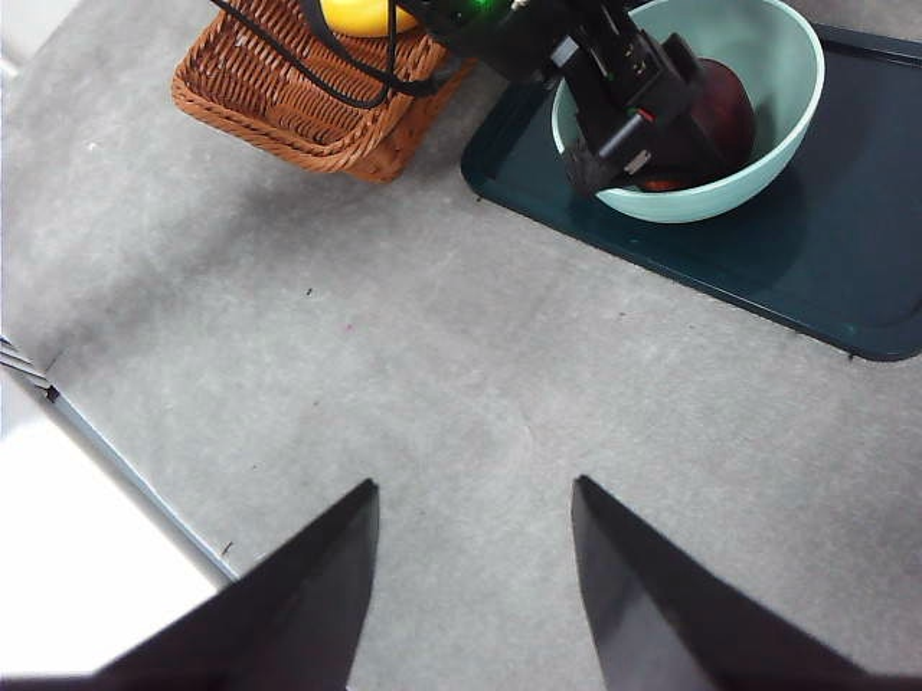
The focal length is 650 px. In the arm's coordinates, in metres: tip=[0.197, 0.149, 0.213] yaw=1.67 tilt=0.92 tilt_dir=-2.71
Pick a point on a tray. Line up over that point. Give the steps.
Tray: pixel (821, 255)
Going straight down, the gripper lands at: (640, 603)
Gap right in the picture ≈ 0.101 m
Gap up in the picture ≈ 0.148 m
Picture right, in the arm's axes = (cos(yaw), sin(yaw)) = (cos(1.67), sin(1.67)) = (-0.099, 0.995)
Picture up, in the arm's axes = (-sin(yaw), cos(yaw)) = (-0.995, -0.099)
Move = gap right × picture right + gap up × picture up = 0.101 × (-0.099, 0.995) + 0.148 × (-0.995, -0.099) = (-0.157, 0.086) m
Target = tip + move = (0.197, 0.149) + (-0.157, 0.086) = (0.040, 0.235) m
Distance to move = √((-0.157)² + 0.086²) = 0.179 m
Lined up to begin with (within 0.02 m)? 0.179 ≥ 0.02, so no
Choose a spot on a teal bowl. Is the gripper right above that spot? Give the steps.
Teal bowl: pixel (772, 49)
Going straight down, the gripper lands at: (640, 603)
Gap right in the picture ≈ 0.096 m
Gap up in the picture ≈ 0.237 m
Picture right, in the arm's axes = (cos(yaw), sin(yaw)) = (cos(1.67), sin(1.67)) = (-0.099, 0.995)
Picture up, in the arm's axes = (-sin(yaw), cos(yaw)) = (-0.995, -0.099)
Move = gap right × picture right + gap up × picture up = 0.096 × (-0.099, 0.995) + 0.237 × (-0.995, -0.099) = (-0.245, 0.072) m
Target = tip + move = (0.197, 0.149) + (-0.245, 0.072) = (-0.048, 0.221) m
Distance to move = √((-0.245)² + 0.072²) = 0.255 m
Lined up (within 0.02 m)? 0.255 ≥ 0.02, so no
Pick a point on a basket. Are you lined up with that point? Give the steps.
Basket: pixel (235, 85)
Going straight down, the gripper lands at: (640, 603)
Gap right in the picture ≈ -0.238 m
Gap up in the picture ≈ 0.344 m
Picture right, in the arm's axes = (cos(yaw), sin(yaw)) = (cos(1.67), sin(1.67)) = (-0.099, 0.995)
Picture up, in the arm's axes = (-sin(yaw), cos(yaw)) = (-0.995, -0.099)
Move = gap right × picture right + gap up × picture up = -0.238 × (-0.099, 0.995) + 0.344 × (-0.995, -0.099) = (-0.319, -0.271) m
Target = tip + move = (0.197, 0.149) + (-0.319, -0.271) = (-0.122, -0.122) m
Distance to move = √((-0.319)² + (-0.271)²) = 0.419 m
Lined up (within 0.02 m)? 0.419 ≥ 0.02, so no
